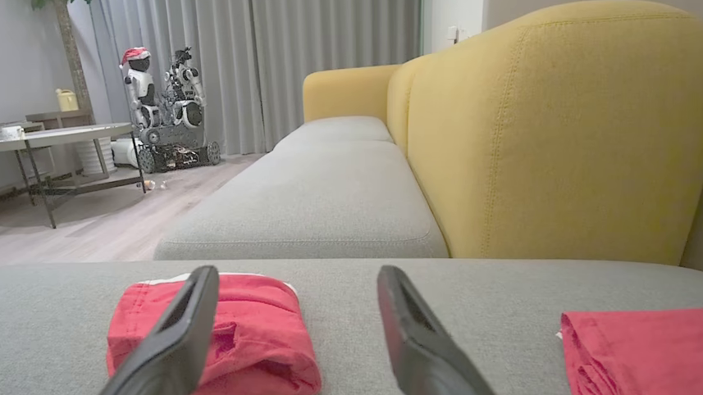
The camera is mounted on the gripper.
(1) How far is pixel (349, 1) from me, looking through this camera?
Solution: Pixel (349, 1) sits about 3598 mm away.
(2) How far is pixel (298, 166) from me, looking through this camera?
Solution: Pixel (298, 166) sits about 1183 mm away.
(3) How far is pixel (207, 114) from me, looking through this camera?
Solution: Pixel (207, 114) sits about 3807 mm away.
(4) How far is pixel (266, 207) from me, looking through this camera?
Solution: Pixel (266, 207) sits about 828 mm away.
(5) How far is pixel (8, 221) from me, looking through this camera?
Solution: Pixel (8, 221) sits about 2014 mm away.
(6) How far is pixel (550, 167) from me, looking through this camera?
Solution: Pixel (550, 167) sits about 610 mm away.
